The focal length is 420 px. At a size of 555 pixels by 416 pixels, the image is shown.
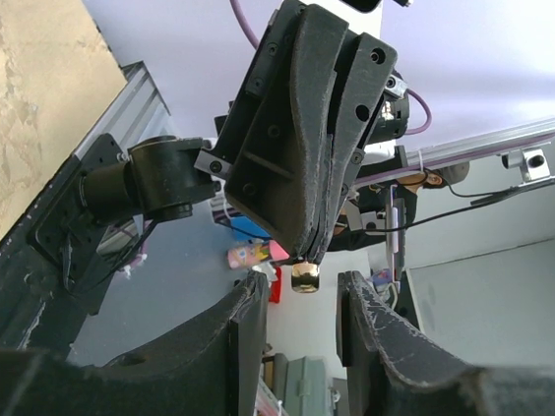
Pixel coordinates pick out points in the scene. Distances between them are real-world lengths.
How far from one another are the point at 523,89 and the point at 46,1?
2.335 ft

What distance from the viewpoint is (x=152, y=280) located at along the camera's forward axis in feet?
1.972

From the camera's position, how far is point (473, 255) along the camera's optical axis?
125.08 inches

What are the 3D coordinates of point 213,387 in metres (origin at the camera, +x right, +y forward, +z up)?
(-0.010, 0.070, -0.029)

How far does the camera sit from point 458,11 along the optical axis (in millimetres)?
608

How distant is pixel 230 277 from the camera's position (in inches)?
34.24

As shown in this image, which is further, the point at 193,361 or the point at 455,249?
the point at 455,249

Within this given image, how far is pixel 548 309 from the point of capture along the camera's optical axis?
8.774 feet

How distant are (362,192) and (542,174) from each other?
0.365 metres

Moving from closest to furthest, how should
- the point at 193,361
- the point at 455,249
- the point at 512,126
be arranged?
the point at 193,361 → the point at 512,126 → the point at 455,249

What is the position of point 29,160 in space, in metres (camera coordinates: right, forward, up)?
(-0.247, 0.456, 0.048)

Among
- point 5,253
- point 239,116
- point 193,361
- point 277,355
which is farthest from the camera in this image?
point 277,355

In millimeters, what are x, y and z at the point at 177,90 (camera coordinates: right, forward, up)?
(-166, 741, 199)

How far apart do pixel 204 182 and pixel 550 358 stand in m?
2.850

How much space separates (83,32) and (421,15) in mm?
479

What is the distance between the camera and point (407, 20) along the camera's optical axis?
24.53 inches

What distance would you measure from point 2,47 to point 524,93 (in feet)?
2.421

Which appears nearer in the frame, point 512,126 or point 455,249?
point 512,126

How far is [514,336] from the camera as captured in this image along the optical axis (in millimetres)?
2632

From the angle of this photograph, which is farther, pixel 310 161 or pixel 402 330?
pixel 310 161

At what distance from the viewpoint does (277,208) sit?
0.179m

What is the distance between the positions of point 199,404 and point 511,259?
3.506 metres

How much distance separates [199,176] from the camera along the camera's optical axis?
46.2 cm
